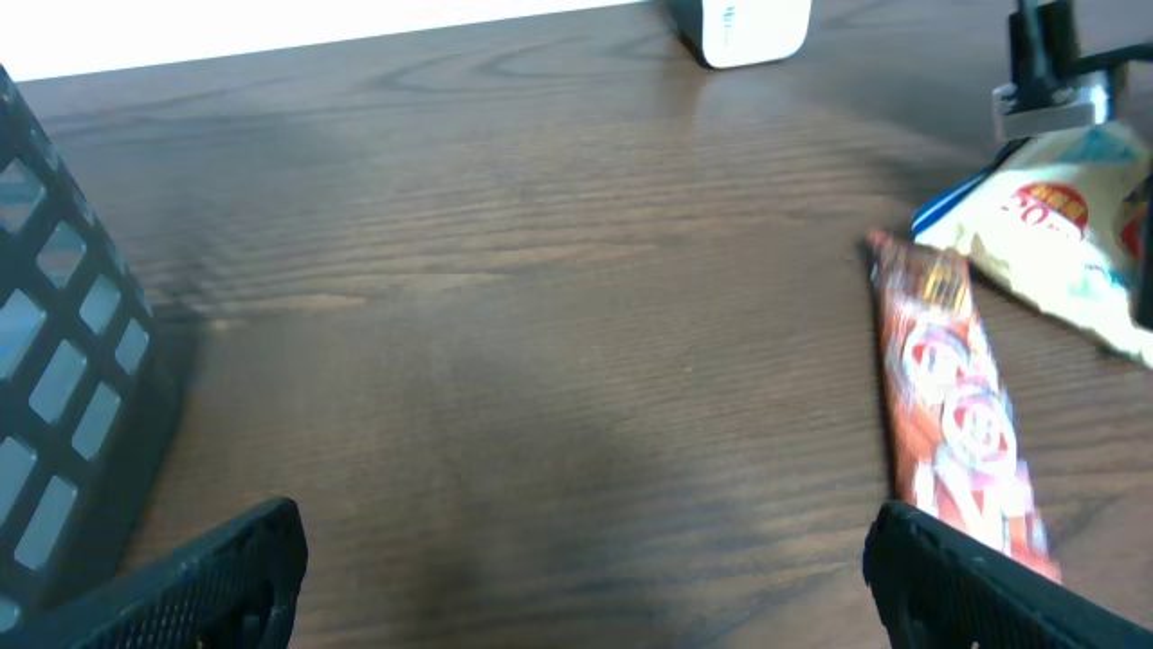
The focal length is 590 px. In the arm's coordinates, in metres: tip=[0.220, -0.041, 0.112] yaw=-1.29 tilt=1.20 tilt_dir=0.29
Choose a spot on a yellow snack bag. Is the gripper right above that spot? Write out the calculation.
Yellow snack bag: at (1042, 219)
Going straight down, the gripper lands: below the picture
Gap right in the picture ≈ 0.219 m
Gap up in the picture ≈ 0.186 m
Picture right, in the arm's axes = (cos(yaw), sin(yaw)) = (cos(-1.29), sin(-1.29)) = (0.277, -0.961)
Picture up, in the arm's axes = (-sin(yaw), cos(yaw)) = (0.961, 0.277)
Move = gap right · picture right + gap up · picture up = 0.219 · (0.277, -0.961) + 0.186 · (0.961, 0.277) = (0.239, -0.159) m
Target = tip + move = (0.220, -0.041) + (0.239, -0.159) = (0.459, -0.200) m
Length of the move = √(0.239² + (-0.159)²) = 0.287 m
Lined up (within 0.02 m)? 0.287 ≥ 0.02, so no
